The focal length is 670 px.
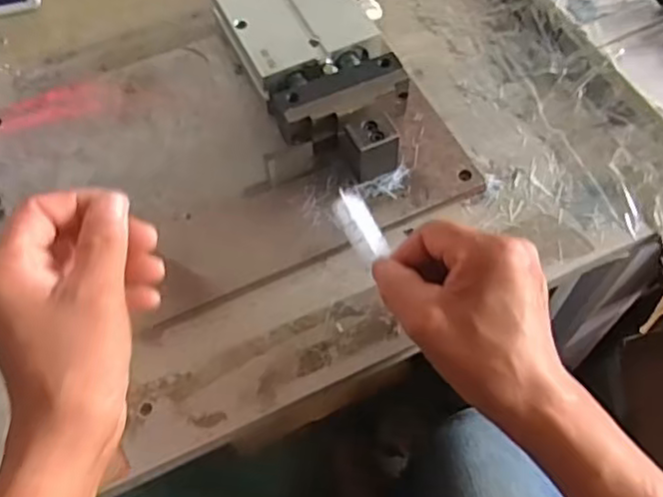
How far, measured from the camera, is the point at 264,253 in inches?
17.74

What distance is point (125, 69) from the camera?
54.5 centimetres

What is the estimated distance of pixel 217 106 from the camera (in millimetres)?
517

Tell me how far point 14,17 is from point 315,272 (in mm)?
365

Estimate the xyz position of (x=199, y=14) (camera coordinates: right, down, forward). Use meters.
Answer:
(-0.115, -0.204, 0.591)

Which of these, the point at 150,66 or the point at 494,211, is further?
the point at 150,66

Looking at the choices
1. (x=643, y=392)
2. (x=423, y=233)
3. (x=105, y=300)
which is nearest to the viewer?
(x=105, y=300)

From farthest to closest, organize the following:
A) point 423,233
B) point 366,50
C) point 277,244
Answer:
point 366,50
point 277,244
point 423,233

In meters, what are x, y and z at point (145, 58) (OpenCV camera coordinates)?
(-0.152, -0.155, 0.554)

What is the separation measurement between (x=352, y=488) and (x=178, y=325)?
676 millimetres

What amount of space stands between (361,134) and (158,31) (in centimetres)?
24.5

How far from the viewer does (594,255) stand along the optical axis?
454 mm

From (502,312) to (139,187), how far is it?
278mm

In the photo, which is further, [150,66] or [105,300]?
[150,66]

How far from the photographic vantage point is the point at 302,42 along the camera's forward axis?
496 mm

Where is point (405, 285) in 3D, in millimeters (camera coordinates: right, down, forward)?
(41, 21, 367)

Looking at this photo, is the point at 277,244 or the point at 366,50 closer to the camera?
the point at 277,244

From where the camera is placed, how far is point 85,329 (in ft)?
1.007

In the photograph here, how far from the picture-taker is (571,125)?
50.7cm

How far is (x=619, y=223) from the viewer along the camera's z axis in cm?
46.4

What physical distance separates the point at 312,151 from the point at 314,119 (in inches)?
0.89

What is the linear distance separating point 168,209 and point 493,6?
327mm

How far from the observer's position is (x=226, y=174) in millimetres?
487
